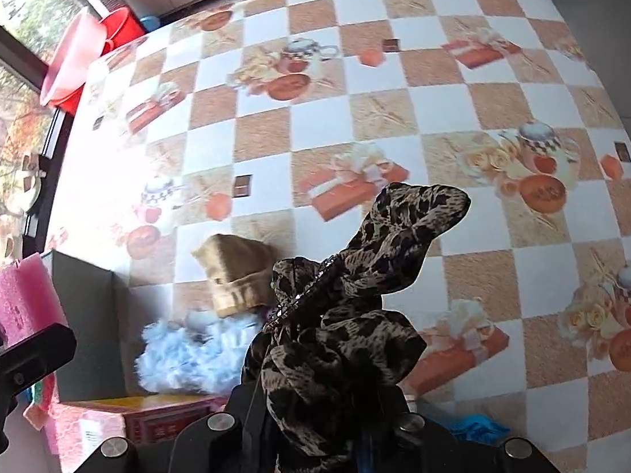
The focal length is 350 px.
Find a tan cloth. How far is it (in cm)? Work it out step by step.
Location: (235, 264)
Edge pixels: (227, 234), (250, 308)
Apparent span = sqrt((250 - 227)^2 + (308 - 234)^2) = 77 px
True span: about 6.6 cm
Distance = focal length * true span / apparent span = 350 * 6.6 / 77 = 30.0 cm
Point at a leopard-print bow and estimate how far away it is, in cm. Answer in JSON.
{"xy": [330, 344], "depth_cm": 8.9}
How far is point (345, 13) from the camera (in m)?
0.376
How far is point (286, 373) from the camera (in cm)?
8.0
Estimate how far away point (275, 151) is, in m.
0.351
